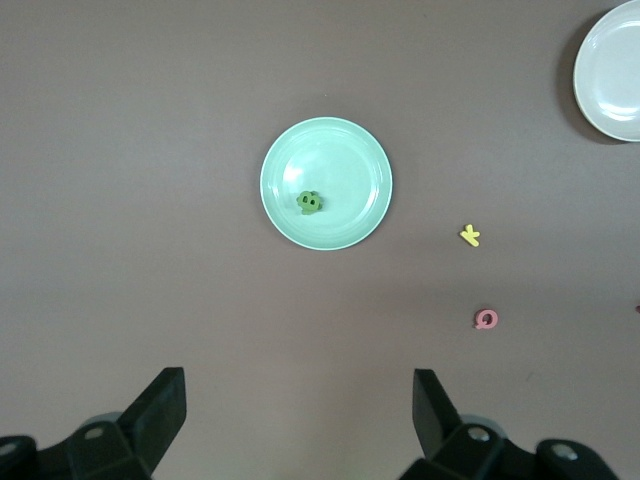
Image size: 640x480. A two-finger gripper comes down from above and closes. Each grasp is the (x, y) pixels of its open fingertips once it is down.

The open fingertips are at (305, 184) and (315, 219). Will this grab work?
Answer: Yes

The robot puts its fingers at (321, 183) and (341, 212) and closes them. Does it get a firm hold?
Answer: No

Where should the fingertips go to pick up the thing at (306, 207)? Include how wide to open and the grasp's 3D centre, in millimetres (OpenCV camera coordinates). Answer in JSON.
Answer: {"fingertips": [[300, 186], [318, 216]], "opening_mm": 54, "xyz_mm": [-21, -66, 607]}

